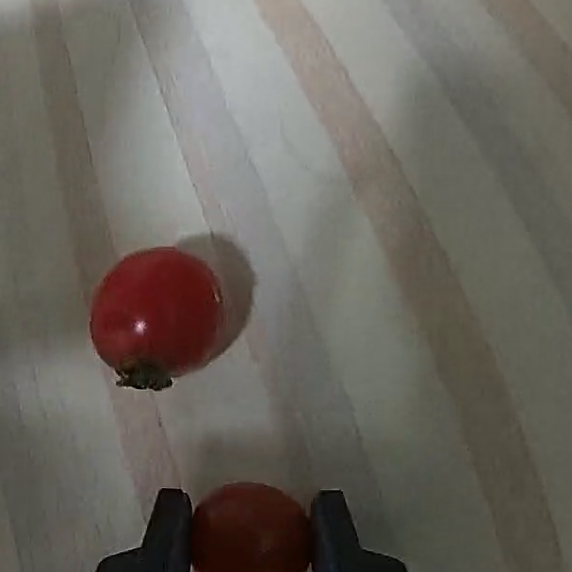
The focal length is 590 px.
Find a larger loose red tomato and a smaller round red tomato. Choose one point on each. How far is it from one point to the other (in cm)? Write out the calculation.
Larger loose red tomato: at (157, 318), depth ≈ 11.6 cm
Smaller round red tomato: at (253, 539), depth ≈ 10.8 cm
Gap in the image plane ≈ 4.7 cm
Depth gap = 11.6 − 10.8 = 0.8 cm
Distance = √(gap in the image plane² + depth gap²) = √(4.7² + 0.8²) = 4.8 cm
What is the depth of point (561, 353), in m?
0.116
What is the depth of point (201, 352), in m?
0.126
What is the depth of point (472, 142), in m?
0.130
